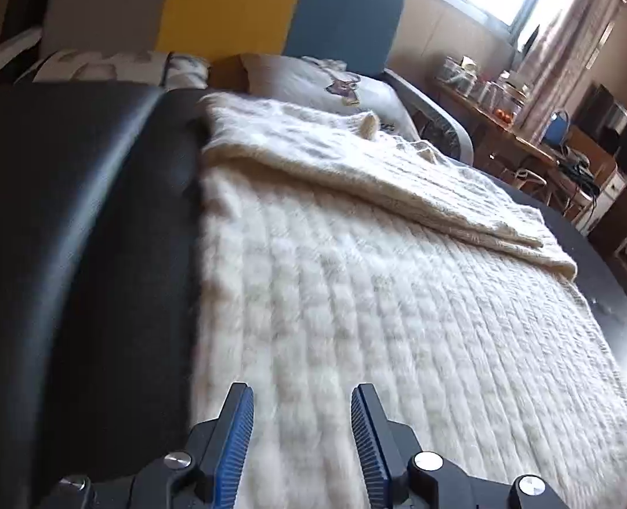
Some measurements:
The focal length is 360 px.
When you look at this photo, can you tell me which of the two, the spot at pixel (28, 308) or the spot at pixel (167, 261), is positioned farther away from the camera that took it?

the spot at pixel (167, 261)

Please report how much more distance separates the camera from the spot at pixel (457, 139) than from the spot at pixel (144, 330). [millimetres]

696 mm

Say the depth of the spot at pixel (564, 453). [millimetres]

174 mm

